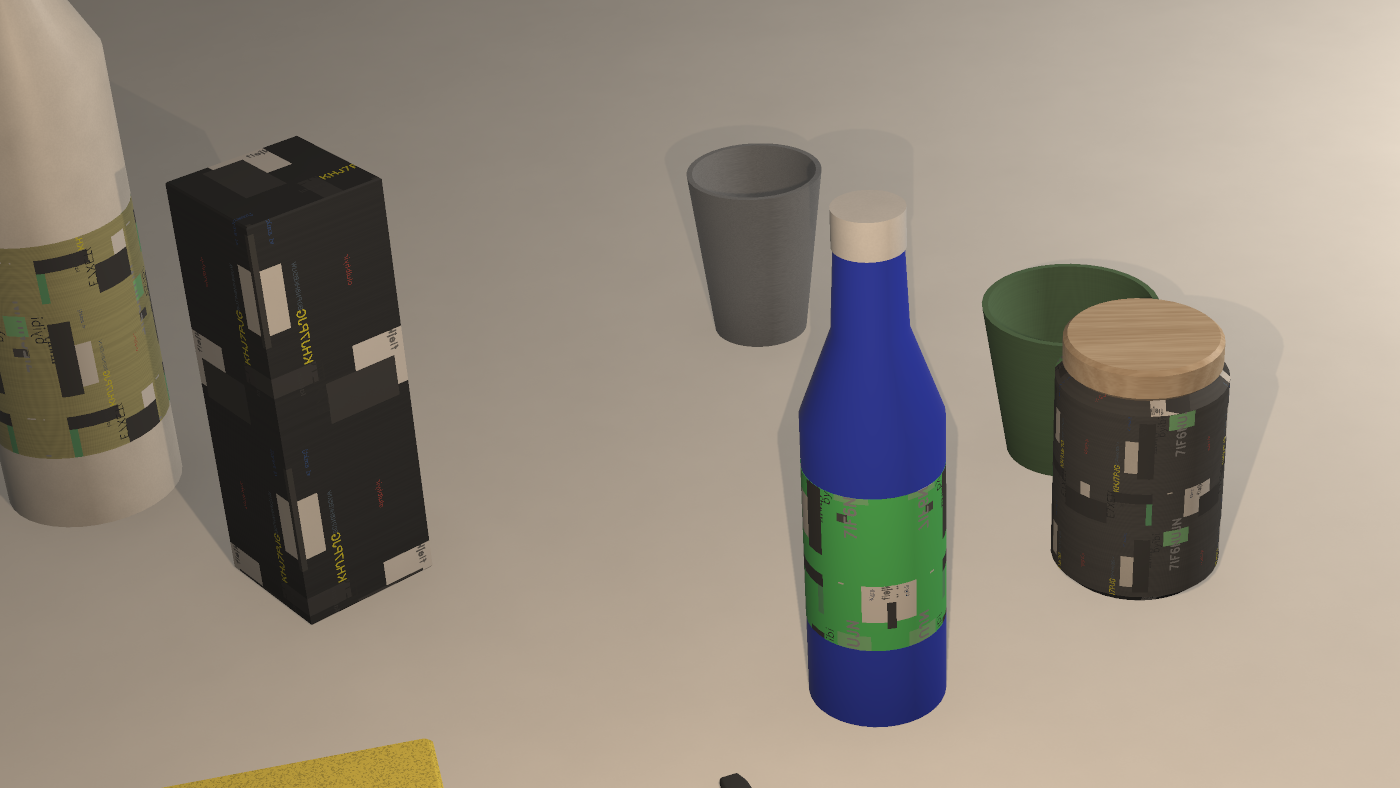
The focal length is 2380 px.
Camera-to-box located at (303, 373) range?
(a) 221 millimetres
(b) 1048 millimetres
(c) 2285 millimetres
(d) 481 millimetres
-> b
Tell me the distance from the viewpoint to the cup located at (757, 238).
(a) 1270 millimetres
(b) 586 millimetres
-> a
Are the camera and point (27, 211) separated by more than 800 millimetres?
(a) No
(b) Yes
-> b
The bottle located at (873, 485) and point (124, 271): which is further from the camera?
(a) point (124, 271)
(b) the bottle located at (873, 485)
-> a
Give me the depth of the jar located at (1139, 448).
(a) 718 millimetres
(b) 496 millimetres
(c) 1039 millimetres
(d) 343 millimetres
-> c
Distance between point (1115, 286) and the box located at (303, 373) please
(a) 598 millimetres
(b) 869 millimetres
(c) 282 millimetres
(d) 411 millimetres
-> d
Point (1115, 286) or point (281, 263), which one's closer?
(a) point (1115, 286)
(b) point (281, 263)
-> b
